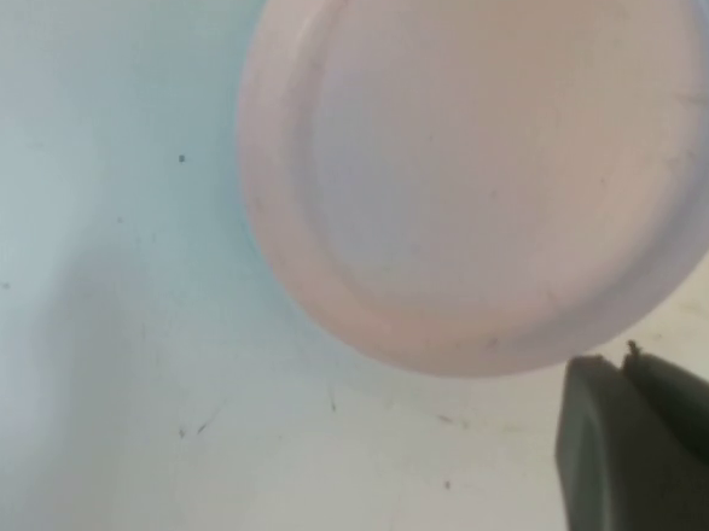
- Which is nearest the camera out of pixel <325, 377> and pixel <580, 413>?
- Pixel <580, 413>.
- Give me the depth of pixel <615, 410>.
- 9.5 centimetres.
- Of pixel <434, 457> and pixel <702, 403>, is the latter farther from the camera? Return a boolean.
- False
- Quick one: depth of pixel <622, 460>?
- 8.3 centimetres.
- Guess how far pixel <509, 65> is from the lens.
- 26.9 centimetres.
